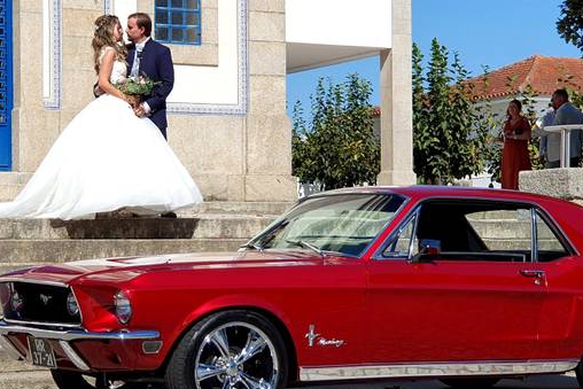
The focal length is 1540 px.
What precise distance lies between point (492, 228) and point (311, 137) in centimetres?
3943

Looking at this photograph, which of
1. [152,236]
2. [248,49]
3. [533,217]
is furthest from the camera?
[248,49]

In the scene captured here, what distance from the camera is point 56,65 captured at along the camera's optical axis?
62.1 feet

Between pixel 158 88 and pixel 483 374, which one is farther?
pixel 158 88

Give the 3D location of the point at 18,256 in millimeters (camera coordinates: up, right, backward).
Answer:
(-540, -2368, -13351)

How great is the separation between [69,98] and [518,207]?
943cm

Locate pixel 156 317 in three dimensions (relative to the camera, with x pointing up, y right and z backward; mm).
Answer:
(-713, -783, -8963)

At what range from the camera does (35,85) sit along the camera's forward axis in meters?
18.8

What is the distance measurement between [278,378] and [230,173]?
35.4 ft

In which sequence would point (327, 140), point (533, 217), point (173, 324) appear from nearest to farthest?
point (173, 324)
point (533, 217)
point (327, 140)

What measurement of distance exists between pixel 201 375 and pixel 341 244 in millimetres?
1507

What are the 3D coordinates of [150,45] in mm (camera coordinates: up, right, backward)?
(1465, -1380, -15082)

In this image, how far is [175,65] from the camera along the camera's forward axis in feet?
65.5

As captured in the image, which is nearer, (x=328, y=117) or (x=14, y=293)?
(x=14, y=293)

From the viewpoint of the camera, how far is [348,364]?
9.65m

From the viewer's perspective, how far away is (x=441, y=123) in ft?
118

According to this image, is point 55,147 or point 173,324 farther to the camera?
point 55,147

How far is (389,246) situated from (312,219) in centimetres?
79

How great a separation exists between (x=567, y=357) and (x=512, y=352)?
0.46 metres

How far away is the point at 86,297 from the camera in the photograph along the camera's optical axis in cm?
904

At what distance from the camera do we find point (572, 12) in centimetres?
2893

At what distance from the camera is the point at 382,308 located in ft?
32.0

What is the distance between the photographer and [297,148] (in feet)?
168
